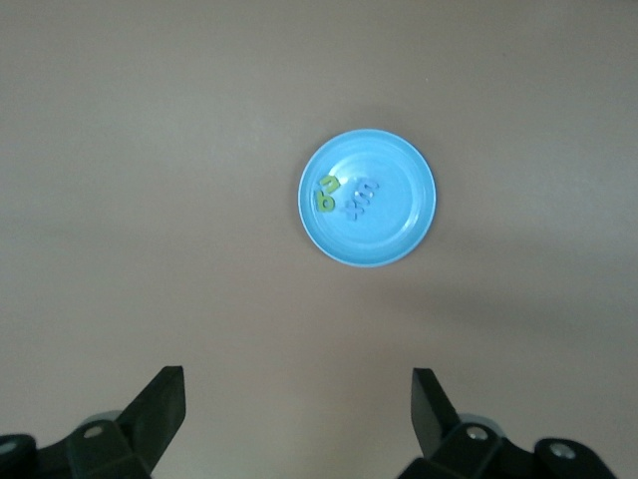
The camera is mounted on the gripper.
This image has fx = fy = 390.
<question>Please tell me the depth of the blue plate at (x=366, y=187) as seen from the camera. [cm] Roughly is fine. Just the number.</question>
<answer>58</answer>
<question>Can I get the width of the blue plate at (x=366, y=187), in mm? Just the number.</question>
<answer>200</answer>
